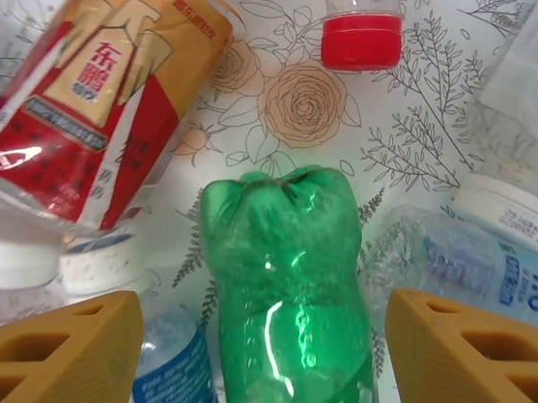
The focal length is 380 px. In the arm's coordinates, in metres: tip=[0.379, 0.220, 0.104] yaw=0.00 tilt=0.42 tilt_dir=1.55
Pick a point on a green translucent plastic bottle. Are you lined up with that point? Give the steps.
Green translucent plastic bottle: pixel (281, 239)
Where the gripper would land: (262, 266)
Error right in the image: about 0.007 m
Error up in the image: about 0.010 m
Image right, in the arm's axes = (cos(yaw), sin(yaw)) = (cos(0.00), sin(0.00)) = (1.000, 0.000)
Image up, in the arm's axes = (-sin(yaw), cos(yaw)) = (0.000, 1.000)
Move = error right * image right + error up * image up = 0.007 * (1.000, 0.000) + 0.010 * (0.000, 1.000) = (0.007, 0.010) m
Goal = tip + move = (0.379, 0.220) + (0.007, 0.010) = (0.386, 0.230) m
Distance to move = sqrt(0.007^2 + 0.010^2) = 0.012 m
Lined up (within 0.02 m)? 0.012 < 0.02, so yes
